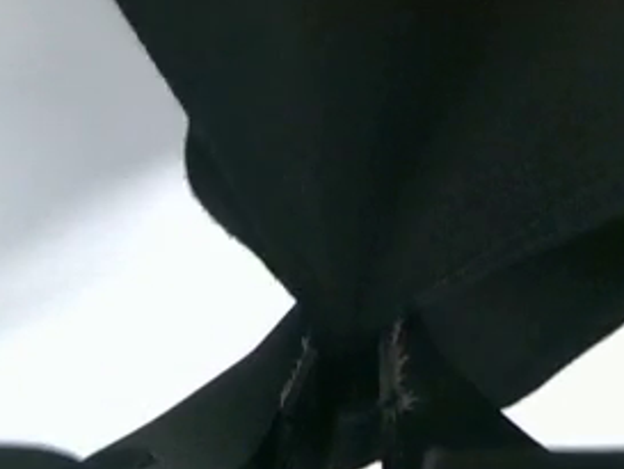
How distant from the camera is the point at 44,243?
1.249 feet

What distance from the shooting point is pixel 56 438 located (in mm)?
390

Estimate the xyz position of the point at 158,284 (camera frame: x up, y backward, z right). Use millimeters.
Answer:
(-22, -416, -68)

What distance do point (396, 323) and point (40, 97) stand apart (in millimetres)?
290

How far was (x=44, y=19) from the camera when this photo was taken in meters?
0.373

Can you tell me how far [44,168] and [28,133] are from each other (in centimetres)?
1.5

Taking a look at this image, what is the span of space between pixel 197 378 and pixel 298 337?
324 mm

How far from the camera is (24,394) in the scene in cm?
38.0

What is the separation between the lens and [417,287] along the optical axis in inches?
4.76

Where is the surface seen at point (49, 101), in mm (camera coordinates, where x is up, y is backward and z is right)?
(55, -377, -107)

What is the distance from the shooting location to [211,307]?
43.4cm

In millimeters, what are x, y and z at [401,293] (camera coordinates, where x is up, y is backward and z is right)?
(-8, -119, 12)

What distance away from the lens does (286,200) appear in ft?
0.390

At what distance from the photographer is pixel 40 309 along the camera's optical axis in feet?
1.251

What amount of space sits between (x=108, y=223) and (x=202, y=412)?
0.317m

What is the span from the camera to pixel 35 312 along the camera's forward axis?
1.247ft

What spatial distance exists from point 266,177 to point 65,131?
0.928 ft
